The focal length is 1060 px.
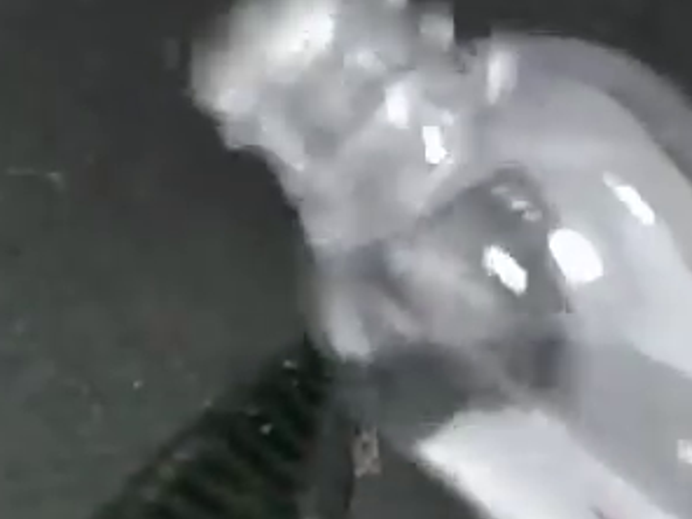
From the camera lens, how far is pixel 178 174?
0.121 metres

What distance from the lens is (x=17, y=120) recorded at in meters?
0.119

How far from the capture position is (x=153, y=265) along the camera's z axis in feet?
0.422

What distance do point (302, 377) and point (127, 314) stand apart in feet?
0.094

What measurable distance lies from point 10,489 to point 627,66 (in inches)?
4.01

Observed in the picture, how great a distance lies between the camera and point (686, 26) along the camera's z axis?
0.340 ft

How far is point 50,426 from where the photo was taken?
0.146m

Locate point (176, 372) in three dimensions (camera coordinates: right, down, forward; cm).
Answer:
(-2.1, 1.4, 13.8)

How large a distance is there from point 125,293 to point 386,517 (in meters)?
0.050

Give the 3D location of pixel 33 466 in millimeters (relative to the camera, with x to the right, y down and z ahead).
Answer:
(-41, 27, 150)

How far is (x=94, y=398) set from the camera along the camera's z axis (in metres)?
0.142

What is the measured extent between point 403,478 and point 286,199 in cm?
4.8

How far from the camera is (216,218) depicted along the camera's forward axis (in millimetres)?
124

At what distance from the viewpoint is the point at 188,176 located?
0.120 meters

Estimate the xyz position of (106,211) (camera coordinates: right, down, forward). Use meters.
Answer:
(-0.027, -0.006, 0.124)

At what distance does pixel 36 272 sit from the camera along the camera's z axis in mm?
131
